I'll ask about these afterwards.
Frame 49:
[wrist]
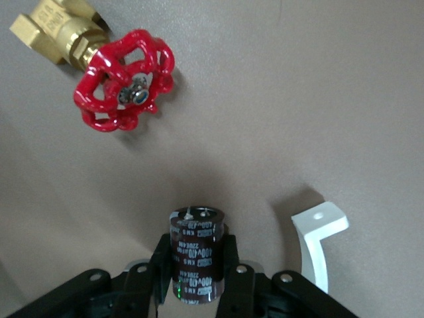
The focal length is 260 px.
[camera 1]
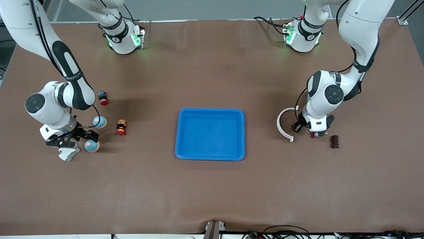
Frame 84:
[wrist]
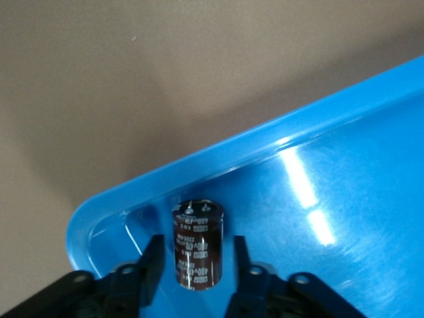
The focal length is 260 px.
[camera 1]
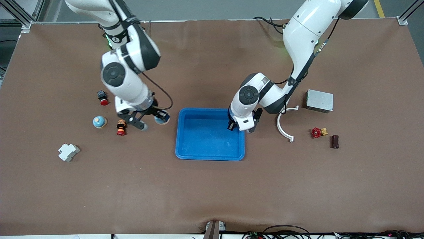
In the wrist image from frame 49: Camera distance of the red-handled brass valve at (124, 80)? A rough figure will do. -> Maybe 4 inches.
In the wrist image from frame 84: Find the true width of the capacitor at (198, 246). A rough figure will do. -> Just about 1 inch.
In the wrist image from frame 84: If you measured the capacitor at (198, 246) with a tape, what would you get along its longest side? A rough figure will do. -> Probably 2 inches.
